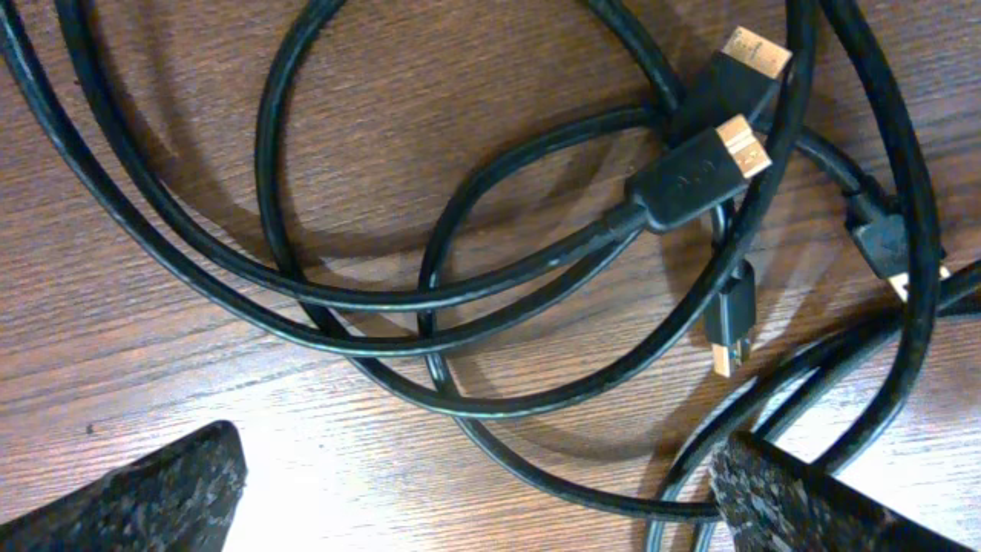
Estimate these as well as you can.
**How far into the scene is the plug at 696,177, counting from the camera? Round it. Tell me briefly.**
Approximately 0.10m.

